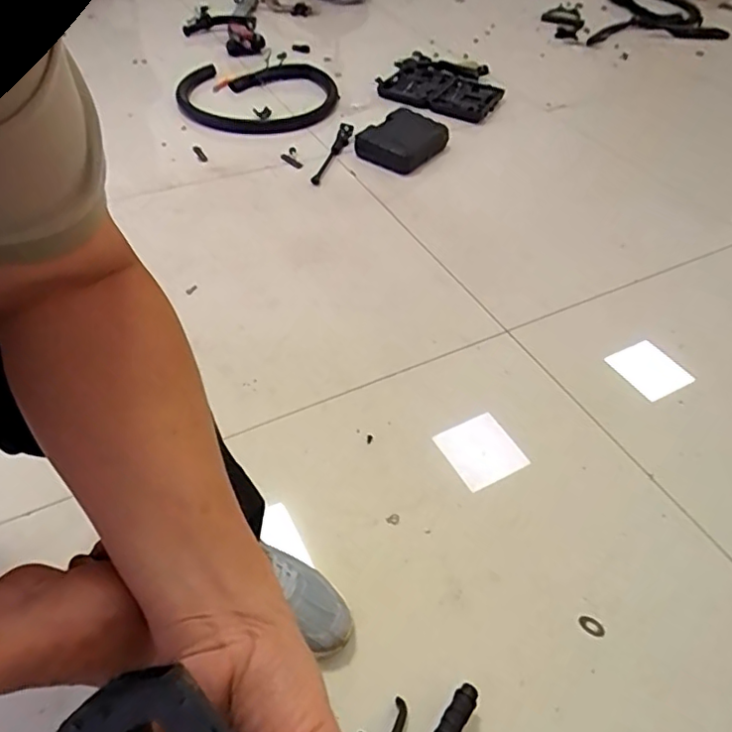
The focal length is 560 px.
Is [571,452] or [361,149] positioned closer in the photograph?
[571,452]

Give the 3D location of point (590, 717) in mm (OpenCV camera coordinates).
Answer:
(276, 432, 691)

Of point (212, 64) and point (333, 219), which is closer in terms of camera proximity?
point (333, 219)

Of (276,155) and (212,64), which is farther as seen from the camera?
(212,64)

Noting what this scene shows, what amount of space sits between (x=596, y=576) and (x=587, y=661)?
0.418ft

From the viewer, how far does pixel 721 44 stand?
7.387ft

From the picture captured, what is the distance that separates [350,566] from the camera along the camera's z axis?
0.820 m

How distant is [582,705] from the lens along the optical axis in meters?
0.699

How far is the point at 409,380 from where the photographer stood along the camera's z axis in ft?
3.401

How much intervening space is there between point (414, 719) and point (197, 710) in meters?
0.560

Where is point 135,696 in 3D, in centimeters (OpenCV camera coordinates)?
(-8.7, 12.5, 21.2)

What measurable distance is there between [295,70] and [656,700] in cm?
179.4

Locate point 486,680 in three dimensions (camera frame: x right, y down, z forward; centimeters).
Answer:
(15.1, 39.6, 70.7)

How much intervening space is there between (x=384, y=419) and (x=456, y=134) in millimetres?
1042

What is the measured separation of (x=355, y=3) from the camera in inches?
82.53

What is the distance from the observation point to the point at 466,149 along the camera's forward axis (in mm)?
1625

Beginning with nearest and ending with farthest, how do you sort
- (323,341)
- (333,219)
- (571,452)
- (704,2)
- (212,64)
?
1. (571,452)
2. (323,341)
3. (333,219)
4. (212,64)
5. (704,2)

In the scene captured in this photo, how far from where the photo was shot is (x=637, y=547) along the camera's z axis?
857 millimetres

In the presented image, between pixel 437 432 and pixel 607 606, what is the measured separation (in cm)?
35.3

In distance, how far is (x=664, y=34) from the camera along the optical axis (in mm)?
2076

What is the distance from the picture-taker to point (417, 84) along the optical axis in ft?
5.679

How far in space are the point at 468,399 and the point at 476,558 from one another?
29.6 cm

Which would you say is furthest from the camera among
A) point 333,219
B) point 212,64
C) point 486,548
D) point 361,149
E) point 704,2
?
point 704,2
